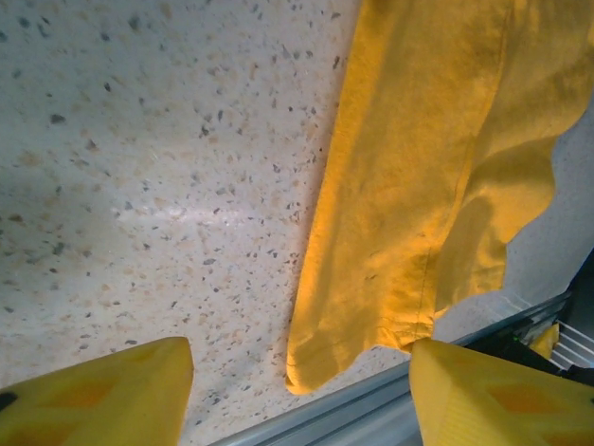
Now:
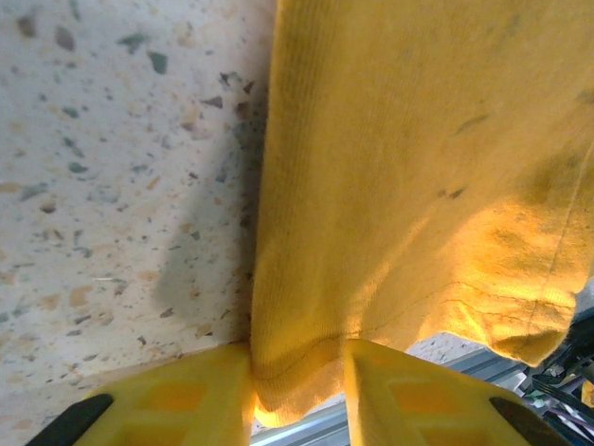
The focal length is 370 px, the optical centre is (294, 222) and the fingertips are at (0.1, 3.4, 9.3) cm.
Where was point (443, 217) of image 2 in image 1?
[369, 288]
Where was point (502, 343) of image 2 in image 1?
[405, 346]
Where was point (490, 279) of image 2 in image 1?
[395, 314]
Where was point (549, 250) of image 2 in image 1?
[418, 298]
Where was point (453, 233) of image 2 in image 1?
[375, 293]
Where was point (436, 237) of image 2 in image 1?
[367, 296]
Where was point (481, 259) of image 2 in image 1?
[390, 304]
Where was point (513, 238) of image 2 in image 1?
[402, 293]
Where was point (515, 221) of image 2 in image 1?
[402, 285]
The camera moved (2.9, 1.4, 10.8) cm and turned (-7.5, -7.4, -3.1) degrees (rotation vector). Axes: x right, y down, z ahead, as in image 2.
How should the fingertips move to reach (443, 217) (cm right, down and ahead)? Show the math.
In image 1: (369, 288)
Lens distortion: small
Without the rotation = (369, 288) rotated by (7.5, 7.4, 3.1) degrees = (416, 246)
Disparity in y = 246 − 217 = 29 px
Pixels from centre = 246 − 222 = 24 px
Depth = (focal length × move down − pixels from centre × move ahead) ÷ disparity = (370 × 1.4 − 24 × 10.8) ÷ 29 = (518 − 259.2) ÷ 29 = 258.8 ÷ 29 = 8.9 cm
Right of the camera = (x − centre x) × depth ÷ focal length = (443 − 294) × 8.9 ÷ 370 = 3.6 cm
Down from the camera = (y − centre y) × depth ÷ focal length = (217 − 222) × 8.9 ÷ 370 = -0.1 cm
Offset = (right, down, depth) − fingertips = (3.6, -0.1, 8.9) − (0.1, 3.4, 9.3) = (3.5, -3.5, -0.4) cm
Would the fingertips close on that exact spot? no
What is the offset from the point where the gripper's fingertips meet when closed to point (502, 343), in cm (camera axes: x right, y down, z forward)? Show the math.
In image 1: (405, 346)
Lens distortion: small
Without the rotation = (405, 346) rotated by (7.5, 7.4, 3.1) degrees = (449, 306)
Disparity in x = 449 − 502 = -53 px
Pixels from centre = 449 − 294 = 155 px
Depth = (focal length × move right − pixels from centre × move ahead) ÷ disparity = (370 × 2.9 − 155 × 10.8) ÷ (-53) = (1073 − 1674) ÷ (-53) = -601 ÷ (-53) = 11.3 cm
Right of the camera = (x − centre x) × depth ÷ focal length = (502 − 294) × 11.3 ÷ 370 = 6.4 cm
Down from the camera = (y − centre y) × depth ÷ focal length = (343 − 222) × 11.3 ÷ 370 = 3.7 cm
Offset = (right, down, depth) − fingertips = (6.4, 3.7, 11.3) − (0.1, 3.4, 9.3) = (6.3, 0.3, 2.0) cm
Would the fingertips close on that exact spot? no
